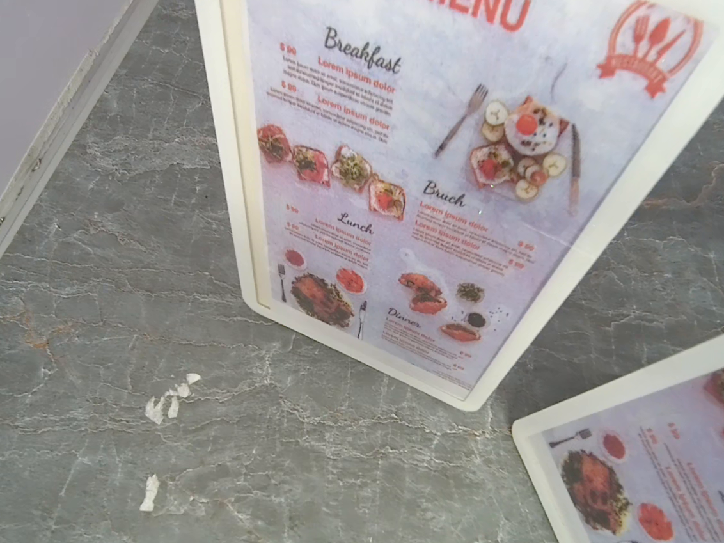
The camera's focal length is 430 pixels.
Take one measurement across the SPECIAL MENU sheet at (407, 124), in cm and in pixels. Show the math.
Actual size ≈ 13.6 cm
Edges: (249, 46), (591, 215)
Apparent size = √((591 − 249)² + (215 − 46)²) = 381 px
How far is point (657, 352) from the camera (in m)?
0.294
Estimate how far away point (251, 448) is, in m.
0.269
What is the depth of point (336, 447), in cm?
27.1
